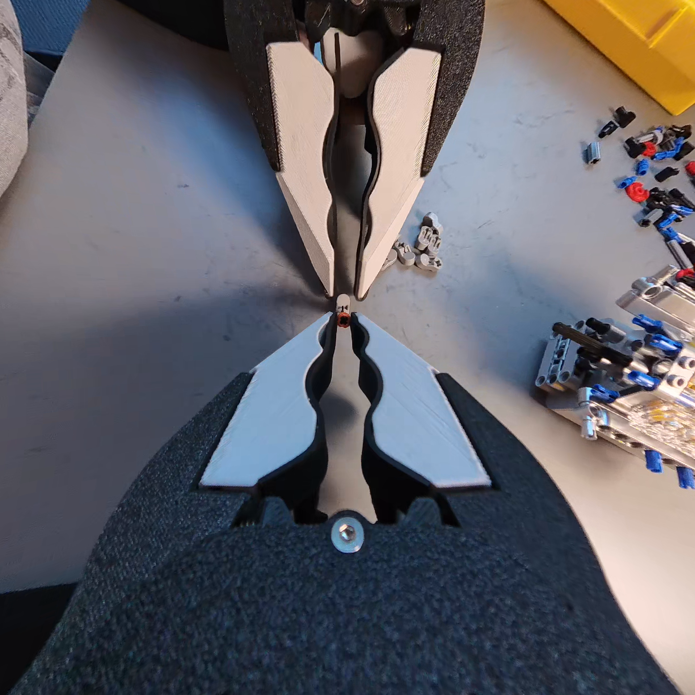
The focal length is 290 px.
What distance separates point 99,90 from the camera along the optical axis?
7.17 inches

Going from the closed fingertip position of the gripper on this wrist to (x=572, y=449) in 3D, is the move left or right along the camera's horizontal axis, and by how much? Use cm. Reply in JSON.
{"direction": "right", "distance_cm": 13.0}

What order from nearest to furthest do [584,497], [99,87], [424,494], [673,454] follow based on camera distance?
[424,494]
[673,454]
[584,497]
[99,87]

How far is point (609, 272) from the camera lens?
0.665 ft

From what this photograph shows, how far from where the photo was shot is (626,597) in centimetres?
15.2

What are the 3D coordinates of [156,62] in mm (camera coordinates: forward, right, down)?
(193, -126, -189)

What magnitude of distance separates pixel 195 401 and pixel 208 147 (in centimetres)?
15.8

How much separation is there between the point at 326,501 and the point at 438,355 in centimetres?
10.0

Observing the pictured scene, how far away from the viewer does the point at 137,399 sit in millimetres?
144

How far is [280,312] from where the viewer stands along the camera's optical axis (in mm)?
165

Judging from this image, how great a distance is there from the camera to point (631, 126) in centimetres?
24.1

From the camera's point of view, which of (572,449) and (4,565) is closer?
(4,565)

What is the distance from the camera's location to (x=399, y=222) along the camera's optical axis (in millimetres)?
141

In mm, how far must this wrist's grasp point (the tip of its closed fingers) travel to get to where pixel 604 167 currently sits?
247

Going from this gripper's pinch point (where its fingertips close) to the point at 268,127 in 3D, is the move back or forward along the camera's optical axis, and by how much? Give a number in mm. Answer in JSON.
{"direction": "back", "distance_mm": 34}

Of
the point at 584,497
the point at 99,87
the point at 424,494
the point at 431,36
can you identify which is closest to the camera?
the point at 424,494

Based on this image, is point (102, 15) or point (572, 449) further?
point (102, 15)

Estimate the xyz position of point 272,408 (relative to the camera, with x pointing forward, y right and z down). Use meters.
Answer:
(0.083, -0.021, 0.017)

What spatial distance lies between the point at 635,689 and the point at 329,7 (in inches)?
7.29

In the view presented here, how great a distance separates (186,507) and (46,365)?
0.143 meters

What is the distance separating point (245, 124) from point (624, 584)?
34.7cm

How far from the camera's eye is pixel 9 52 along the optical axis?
154 mm

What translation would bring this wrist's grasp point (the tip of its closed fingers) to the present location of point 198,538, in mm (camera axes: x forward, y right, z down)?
(-98, -28, 50)

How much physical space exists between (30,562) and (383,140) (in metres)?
0.232

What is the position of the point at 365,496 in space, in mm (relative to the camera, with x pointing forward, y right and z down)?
(147, 9, 76)

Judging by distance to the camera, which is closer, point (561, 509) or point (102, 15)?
point (561, 509)

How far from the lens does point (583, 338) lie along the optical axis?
5.15 inches
